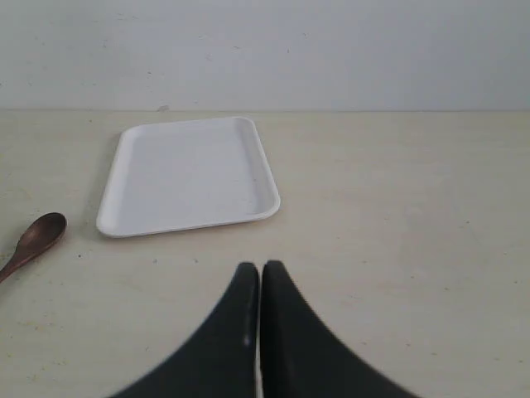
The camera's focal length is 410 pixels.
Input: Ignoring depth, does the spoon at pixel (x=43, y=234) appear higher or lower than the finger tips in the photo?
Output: In the photo, the spoon at pixel (x=43, y=234) appears higher than the finger tips.
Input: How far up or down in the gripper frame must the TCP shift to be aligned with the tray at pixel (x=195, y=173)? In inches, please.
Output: The up/down move of the end effector in its own frame that lines it up with the tray at pixel (x=195, y=173) is 4.0 in down.
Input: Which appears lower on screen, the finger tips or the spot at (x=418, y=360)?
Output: In the image, the spot at (x=418, y=360) appears lower than the finger tips.
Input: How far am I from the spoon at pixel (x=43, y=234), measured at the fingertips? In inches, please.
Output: The gap between the jaw tips and the spoon at pixel (x=43, y=234) is about 14.5 in.
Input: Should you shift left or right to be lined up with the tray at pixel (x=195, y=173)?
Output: With the gripper as reference, the tray at pixel (x=195, y=173) sits to the left.
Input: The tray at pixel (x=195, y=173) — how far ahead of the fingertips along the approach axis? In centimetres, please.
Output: The approach depth from the fingertips to the tray at pixel (x=195, y=173) is about 39.2 cm.
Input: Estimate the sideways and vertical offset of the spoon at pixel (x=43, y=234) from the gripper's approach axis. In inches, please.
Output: The sideways and vertical offset from the gripper's axis to the spoon at pixel (x=43, y=234) is 8.6 in left and 4.8 in down.
